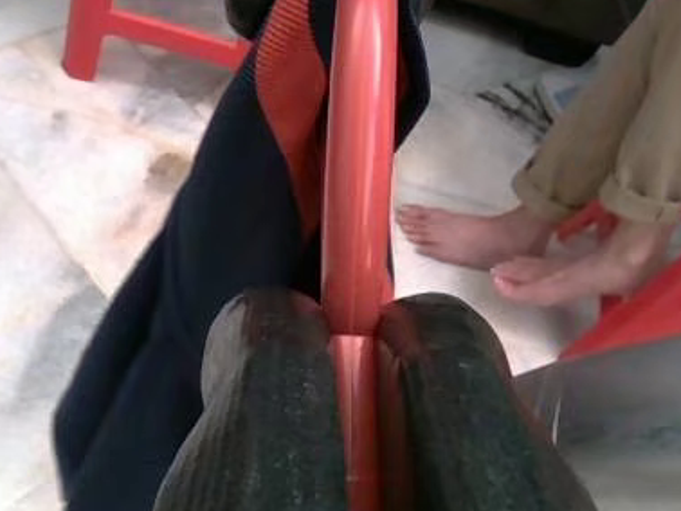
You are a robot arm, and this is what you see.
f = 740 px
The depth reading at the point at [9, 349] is eighty-four centimetres.
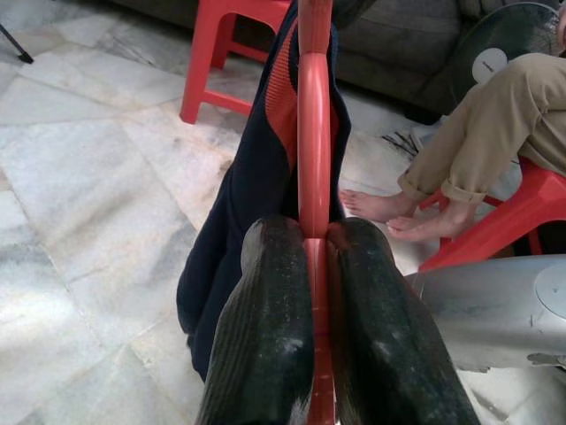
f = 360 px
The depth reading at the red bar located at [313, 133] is nine centimetres.
